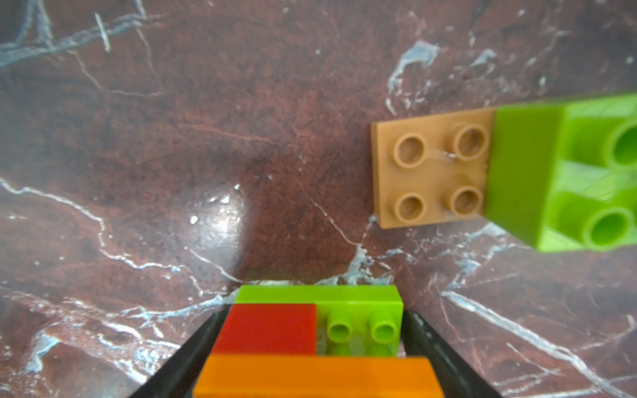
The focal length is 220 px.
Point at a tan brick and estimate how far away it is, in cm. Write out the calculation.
Position in the image: (432, 168)
Opposite edges: (430, 115), (442, 222)
Apparent span = √((442 - 430)² + (222 - 115)²) = 108 px
Real span ≈ 3.1 cm
Distance from the camera = focal length × real span / apparent span = 220 × 3.1 / 108 = 6.3 cm
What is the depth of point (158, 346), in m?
0.106
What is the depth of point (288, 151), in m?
0.077
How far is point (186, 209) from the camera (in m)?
0.085
